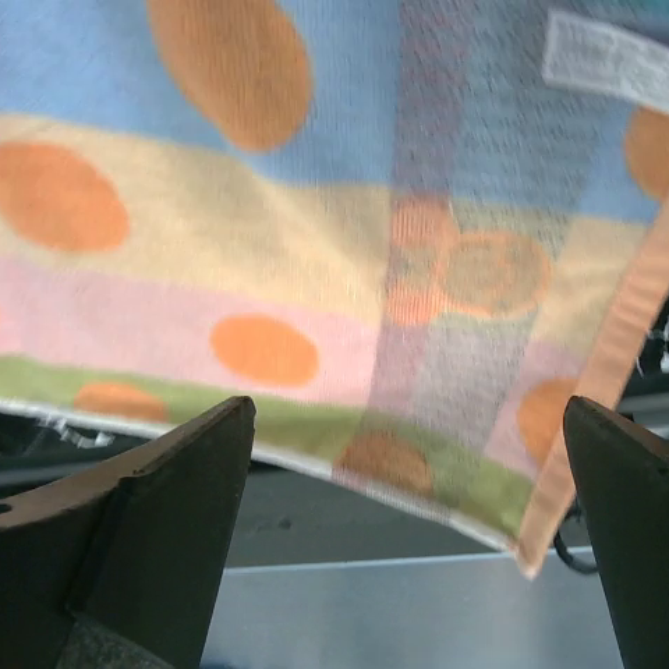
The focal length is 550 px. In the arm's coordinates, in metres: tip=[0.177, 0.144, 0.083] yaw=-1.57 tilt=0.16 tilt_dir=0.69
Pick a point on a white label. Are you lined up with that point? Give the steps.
White label: at (598, 56)
Spot straight below the gripper: (428, 268)
Gap right in the picture: about 0.045 m
Gap up in the picture: about 0.072 m
Picture right, in the arm's axes = (cos(yaw), sin(yaw)) = (cos(-1.57), sin(-1.57)) = (0.001, -1.000)
Picture up, in the arm's axes = (-sin(yaw), cos(yaw)) = (1.000, 0.001)
Move = gap right * picture right + gap up * picture up = 0.045 * (0.001, -1.000) + 0.072 * (1.000, 0.001) = (0.072, -0.045) m
Goal = tip + move = (0.177, 0.144) + (0.072, -0.045) = (0.249, 0.099) m
Distance to move = sqrt(0.072^2 + (-0.045)^2) = 0.085 m
Lined up (within 0.02 m)? 0.085 >= 0.02, so no
